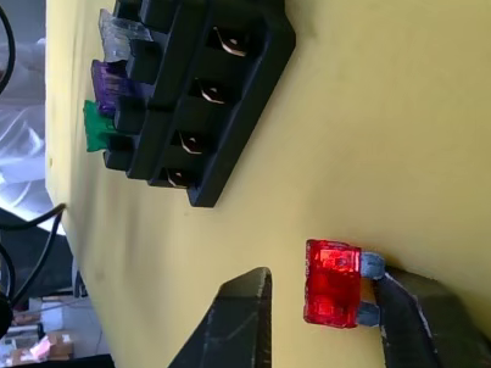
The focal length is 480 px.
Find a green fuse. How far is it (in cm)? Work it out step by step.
Position in the image: (99, 127)
Opposite edges: (96, 105), (102, 148)
Apparent size = √((102 − 96)² + (148 − 105)²) = 43 px
True size ≈ 1.4 cm
Distance from the camera = focal length × true size / apparent size = 480 × 1.4 / 43 = 15.6 cm
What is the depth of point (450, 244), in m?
0.083
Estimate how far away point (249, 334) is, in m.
0.070
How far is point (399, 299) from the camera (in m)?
0.083
